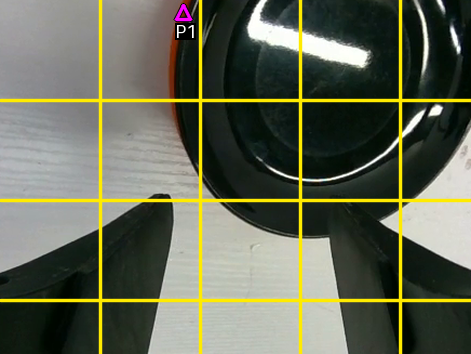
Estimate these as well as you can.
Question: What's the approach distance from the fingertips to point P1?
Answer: 5.5cm

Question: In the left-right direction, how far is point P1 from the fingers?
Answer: 2.4cm to the left

